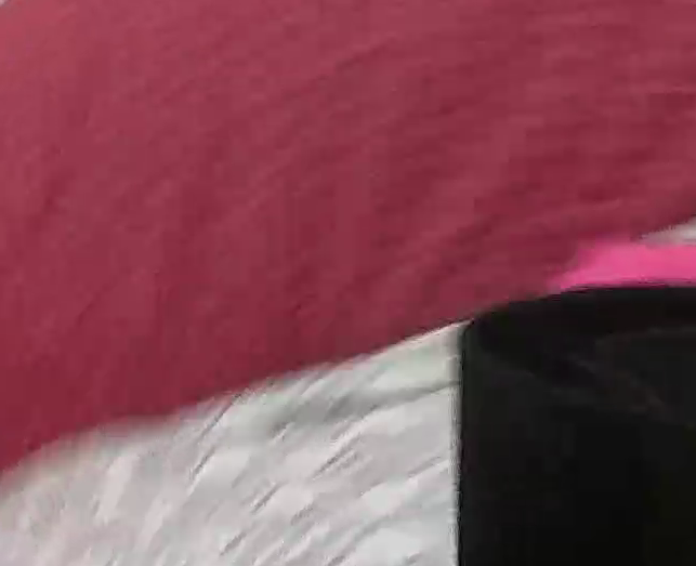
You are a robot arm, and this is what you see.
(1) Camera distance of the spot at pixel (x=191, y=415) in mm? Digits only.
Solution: 607
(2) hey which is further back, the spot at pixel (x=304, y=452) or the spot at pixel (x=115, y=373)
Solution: spot at pixel (x=115, y=373)
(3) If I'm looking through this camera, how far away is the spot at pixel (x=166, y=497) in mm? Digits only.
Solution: 523
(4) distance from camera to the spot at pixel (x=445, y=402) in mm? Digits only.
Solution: 475
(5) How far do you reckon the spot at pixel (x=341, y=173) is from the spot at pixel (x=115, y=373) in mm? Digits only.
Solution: 281
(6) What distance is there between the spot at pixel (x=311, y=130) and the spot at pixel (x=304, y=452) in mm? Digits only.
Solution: 244
